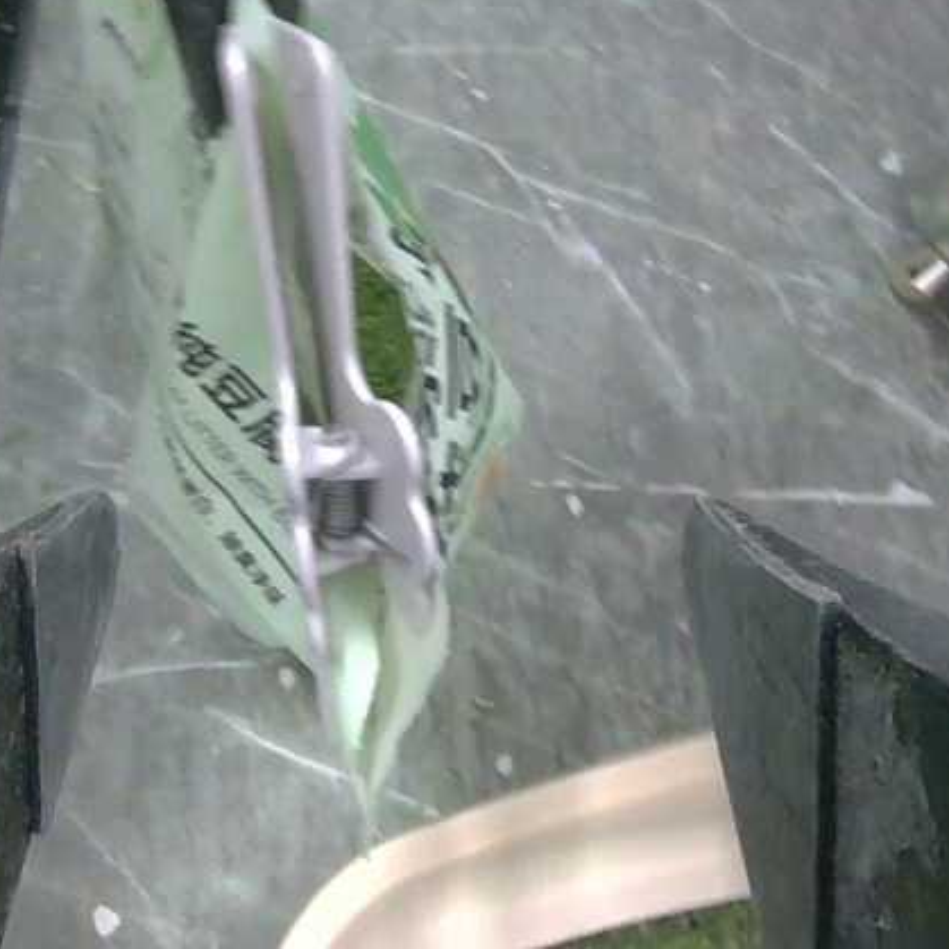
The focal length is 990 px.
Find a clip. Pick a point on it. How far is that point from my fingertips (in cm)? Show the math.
Where the fingertips would meet: at (401, 524), depth ≈ 14.9 cm
Clip: at (352, 460), depth ≈ 16.1 cm
Ahead = object depth - fingertip depth = 16.1 - 14.9 = 1.2 cm
Right of the fingertips ≈ -0.8 cm
Down from the fingertips ≈ -0.9 cm
Distance = √(ahead² + right² + down²) = √(1.2² + (-0.8)² + (-0.9)²) = 1.7 cm
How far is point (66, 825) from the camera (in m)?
0.362
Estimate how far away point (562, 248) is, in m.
0.465
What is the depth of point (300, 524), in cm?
15.4
